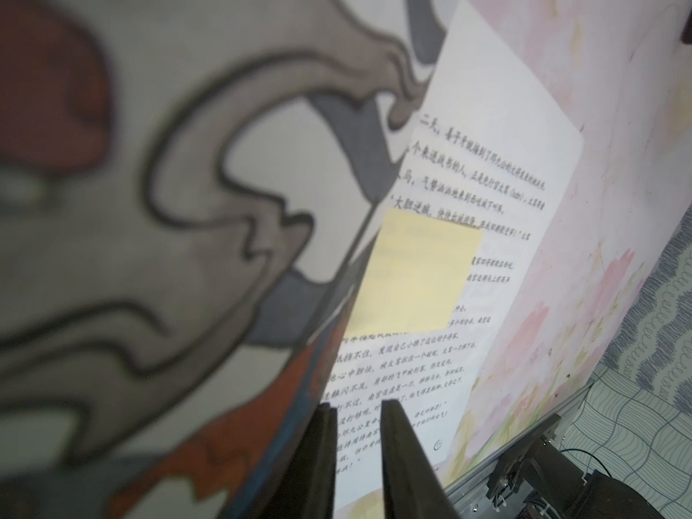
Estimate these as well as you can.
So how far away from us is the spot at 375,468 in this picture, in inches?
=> 7.0
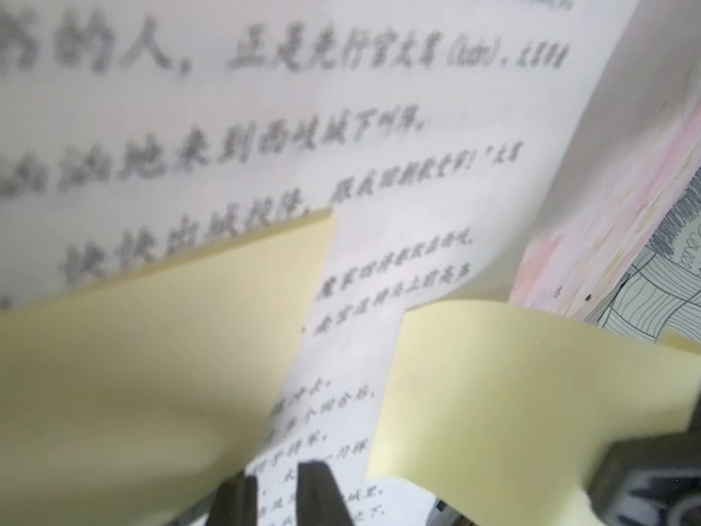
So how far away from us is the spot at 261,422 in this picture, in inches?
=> 3.5
